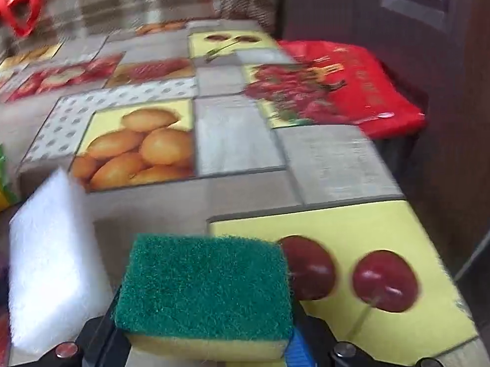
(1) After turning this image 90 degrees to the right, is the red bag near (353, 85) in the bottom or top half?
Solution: bottom
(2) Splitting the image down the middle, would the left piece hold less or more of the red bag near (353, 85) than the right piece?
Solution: less
